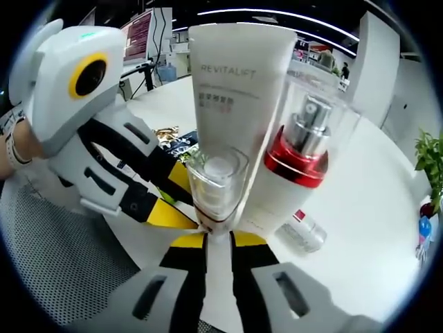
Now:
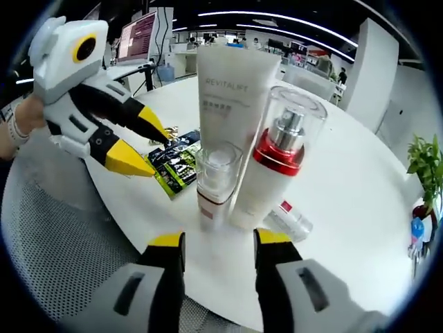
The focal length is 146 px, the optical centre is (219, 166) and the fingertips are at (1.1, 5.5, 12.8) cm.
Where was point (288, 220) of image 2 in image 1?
[301, 229]
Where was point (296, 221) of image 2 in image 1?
[310, 230]
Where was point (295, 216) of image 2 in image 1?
[308, 224]
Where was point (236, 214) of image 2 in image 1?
[241, 228]
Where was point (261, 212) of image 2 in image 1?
[272, 225]
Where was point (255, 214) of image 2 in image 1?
[265, 228]
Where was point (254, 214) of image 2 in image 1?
[263, 228]
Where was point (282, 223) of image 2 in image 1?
[294, 232]
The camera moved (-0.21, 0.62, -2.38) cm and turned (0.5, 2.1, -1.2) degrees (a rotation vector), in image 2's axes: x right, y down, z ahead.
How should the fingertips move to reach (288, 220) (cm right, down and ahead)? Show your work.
Same point in image 1: (301, 229)
Lens distortion: too large to triangulate
Depth by eye: about 16.3 cm
Right of the camera: about 8.7 cm
Down from the camera: about 6.9 cm
Offset = (right, down, depth) - fingertips = (8.7, 6.9, 16.3) - (1.1, 5.5, 12.8) = (7.6, 1.4, 3.5) cm
Between the fingers? no
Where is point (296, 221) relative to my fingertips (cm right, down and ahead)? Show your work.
Same point in image 1: (310, 230)
Lens distortion: too large to triangulate
Depth by eye: about 15.9 cm
Right of the camera: about 9.8 cm
Down from the camera: about 7.1 cm
Offset = (right, down, depth) - fingertips = (9.8, 7.1, 15.9) - (1.1, 5.5, 12.8) = (8.7, 1.6, 3.1) cm
Between the fingers? no
